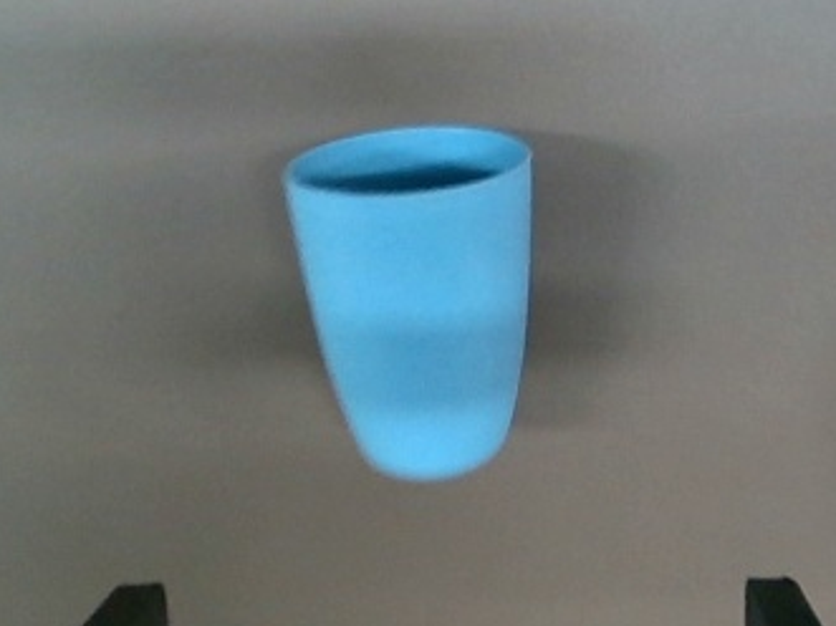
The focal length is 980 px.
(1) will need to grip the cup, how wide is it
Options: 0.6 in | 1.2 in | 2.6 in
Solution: 2.6 in
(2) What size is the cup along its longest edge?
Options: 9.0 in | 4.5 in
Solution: 4.5 in
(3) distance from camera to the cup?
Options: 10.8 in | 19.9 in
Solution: 10.8 in
